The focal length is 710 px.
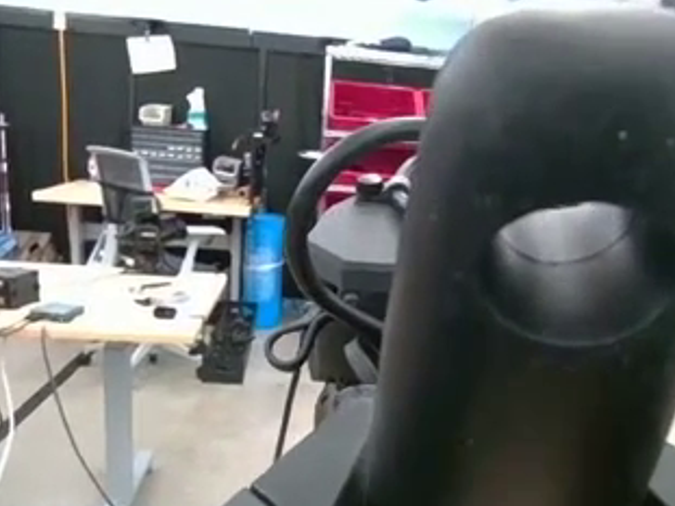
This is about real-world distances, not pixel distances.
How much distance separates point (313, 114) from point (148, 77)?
118.2cm

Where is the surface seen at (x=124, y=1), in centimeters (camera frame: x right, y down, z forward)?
(-145.2, -172.7, 518.6)

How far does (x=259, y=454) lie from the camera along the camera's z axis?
2.969 m

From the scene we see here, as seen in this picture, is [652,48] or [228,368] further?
[228,368]

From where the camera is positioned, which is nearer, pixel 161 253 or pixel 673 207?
pixel 673 207

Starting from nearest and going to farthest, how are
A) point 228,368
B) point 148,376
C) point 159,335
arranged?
1. point 159,335
2. point 228,368
3. point 148,376

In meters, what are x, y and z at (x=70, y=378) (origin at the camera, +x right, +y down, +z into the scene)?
(-1.315, 0.632, 3.584)

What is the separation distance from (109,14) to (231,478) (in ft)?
11.989

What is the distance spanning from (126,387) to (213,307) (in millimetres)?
497

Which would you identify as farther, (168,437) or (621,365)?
(168,437)

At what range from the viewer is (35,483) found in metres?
2.650

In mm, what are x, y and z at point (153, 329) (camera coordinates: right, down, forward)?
(-505, 214, 1993)

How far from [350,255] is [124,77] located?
5175mm

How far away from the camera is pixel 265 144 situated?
15.266 feet

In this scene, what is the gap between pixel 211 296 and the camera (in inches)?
91.08

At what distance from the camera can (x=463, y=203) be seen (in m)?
0.061

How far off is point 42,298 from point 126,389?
459 millimetres

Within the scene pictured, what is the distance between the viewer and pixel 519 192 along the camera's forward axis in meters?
0.060

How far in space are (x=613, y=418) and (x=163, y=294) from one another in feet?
7.590

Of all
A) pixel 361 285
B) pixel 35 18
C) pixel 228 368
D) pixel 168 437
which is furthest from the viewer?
pixel 35 18

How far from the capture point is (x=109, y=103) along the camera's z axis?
5071 millimetres

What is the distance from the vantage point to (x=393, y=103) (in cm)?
451.5

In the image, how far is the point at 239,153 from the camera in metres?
4.890
